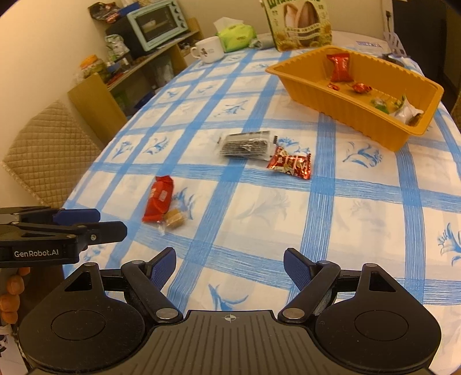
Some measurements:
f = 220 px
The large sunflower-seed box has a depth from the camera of 45.9 centimetres.
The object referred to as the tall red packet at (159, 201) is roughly 6.5 centimetres long.
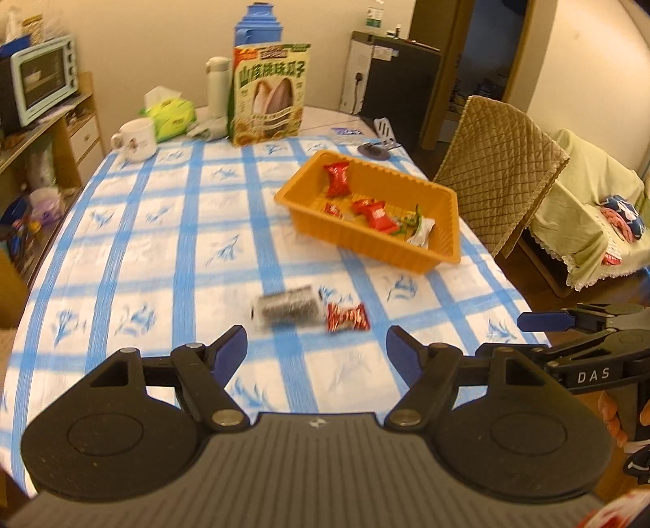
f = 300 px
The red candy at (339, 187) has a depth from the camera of 54.7 centimetres.
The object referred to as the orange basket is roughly 27.6 centimetres long.
